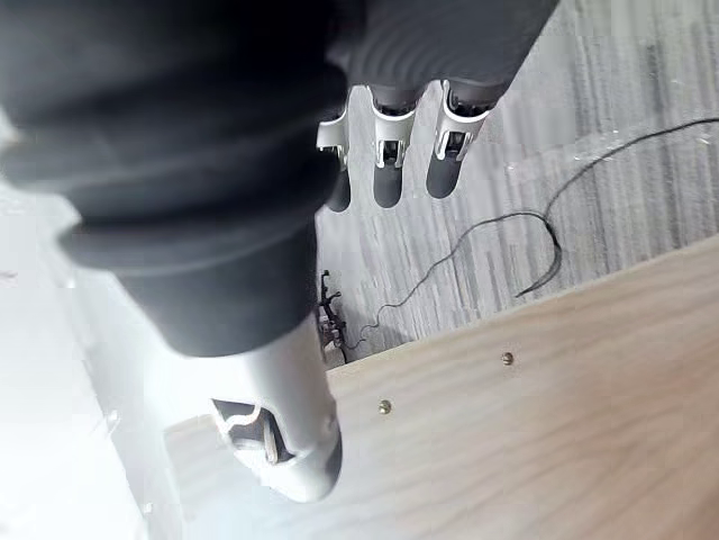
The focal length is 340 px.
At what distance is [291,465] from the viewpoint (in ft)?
0.256

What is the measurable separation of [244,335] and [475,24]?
80 mm

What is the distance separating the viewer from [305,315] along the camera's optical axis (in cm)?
7.9

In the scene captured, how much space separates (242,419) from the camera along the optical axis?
0.074 metres

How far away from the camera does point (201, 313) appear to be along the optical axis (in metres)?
0.065

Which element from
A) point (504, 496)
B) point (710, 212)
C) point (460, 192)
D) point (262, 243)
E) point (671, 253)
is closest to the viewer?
point (262, 243)

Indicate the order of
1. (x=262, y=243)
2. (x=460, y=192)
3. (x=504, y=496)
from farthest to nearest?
(x=460, y=192), (x=504, y=496), (x=262, y=243)

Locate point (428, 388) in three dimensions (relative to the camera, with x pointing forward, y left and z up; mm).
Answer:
(231, -54, -72)

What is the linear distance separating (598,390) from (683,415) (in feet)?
0.304

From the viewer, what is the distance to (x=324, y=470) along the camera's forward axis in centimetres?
8.5

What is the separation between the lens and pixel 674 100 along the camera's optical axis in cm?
63.8

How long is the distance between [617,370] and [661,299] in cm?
8.0

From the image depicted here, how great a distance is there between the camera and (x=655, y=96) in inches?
25.74

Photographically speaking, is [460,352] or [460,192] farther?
[460,192]

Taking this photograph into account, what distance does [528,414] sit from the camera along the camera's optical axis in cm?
24.6

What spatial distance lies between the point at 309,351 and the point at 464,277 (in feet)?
3.794

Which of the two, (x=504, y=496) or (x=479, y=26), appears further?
(x=504, y=496)

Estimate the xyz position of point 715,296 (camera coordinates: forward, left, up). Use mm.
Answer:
(307, -337, -12)

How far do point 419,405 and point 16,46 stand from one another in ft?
0.772

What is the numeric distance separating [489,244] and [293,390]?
1066mm

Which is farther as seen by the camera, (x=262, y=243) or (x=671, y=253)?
(x=671, y=253)

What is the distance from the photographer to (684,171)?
65.8 centimetres

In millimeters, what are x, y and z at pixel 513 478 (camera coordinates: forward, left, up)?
(237, -115, -137)
